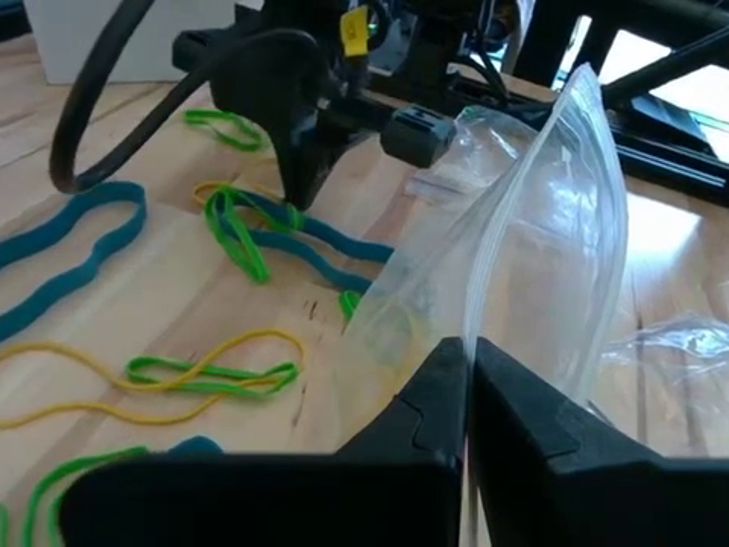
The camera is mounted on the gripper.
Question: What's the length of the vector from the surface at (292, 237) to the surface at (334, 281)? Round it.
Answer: 0.04 meters

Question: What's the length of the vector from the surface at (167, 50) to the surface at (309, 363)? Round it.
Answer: 0.34 meters

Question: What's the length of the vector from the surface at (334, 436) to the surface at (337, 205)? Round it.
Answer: 0.19 meters

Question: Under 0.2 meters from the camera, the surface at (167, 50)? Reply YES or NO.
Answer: NO

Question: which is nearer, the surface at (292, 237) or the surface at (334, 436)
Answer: The surface at (334, 436)

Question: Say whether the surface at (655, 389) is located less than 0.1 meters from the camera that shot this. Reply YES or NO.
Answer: NO

